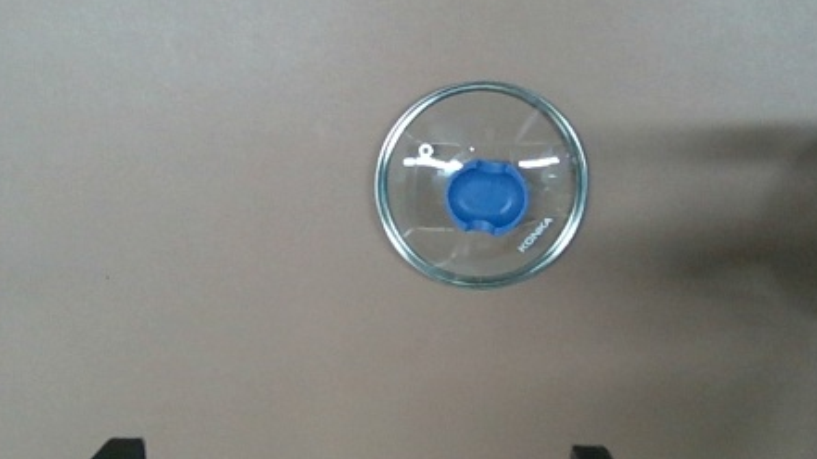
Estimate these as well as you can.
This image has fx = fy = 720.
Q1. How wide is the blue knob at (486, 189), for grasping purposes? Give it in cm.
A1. ~6.1 cm

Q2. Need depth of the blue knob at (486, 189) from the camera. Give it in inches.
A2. ~21.1 in

